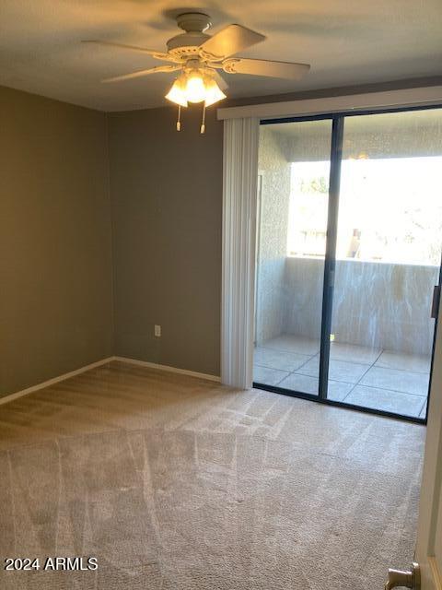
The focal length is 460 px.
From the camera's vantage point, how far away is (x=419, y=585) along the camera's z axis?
0.92 meters

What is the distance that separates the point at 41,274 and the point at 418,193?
3.10m

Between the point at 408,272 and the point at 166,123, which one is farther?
the point at 166,123

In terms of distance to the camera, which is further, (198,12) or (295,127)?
(295,127)

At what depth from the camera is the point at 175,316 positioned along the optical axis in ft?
14.7

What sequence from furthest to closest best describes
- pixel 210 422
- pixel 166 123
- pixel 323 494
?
pixel 166 123 → pixel 210 422 → pixel 323 494

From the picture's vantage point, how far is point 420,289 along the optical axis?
138 inches

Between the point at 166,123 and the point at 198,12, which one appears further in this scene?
the point at 166,123

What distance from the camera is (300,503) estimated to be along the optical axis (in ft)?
8.41

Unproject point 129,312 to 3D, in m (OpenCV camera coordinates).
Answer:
(-0.94, 0.17, 4.77)

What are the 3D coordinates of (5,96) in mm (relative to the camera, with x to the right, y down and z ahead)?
(-1627, -1502, 3518)

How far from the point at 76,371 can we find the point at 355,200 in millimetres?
2969

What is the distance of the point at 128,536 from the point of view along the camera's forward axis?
229 centimetres

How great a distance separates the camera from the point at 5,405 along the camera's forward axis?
3736 millimetres

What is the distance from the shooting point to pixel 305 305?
3963 mm

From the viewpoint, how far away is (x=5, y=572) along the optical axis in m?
2.07

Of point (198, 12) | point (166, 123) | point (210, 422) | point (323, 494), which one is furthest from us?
point (166, 123)

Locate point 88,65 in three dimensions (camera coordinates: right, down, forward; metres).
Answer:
(-0.85, -1.46, 2.97)

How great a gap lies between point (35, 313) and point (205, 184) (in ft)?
6.06

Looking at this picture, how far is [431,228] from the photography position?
3.38 metres

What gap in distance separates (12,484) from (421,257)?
311 centimetres

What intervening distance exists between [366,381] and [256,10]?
9.59 ft

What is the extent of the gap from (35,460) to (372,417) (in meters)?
2.48
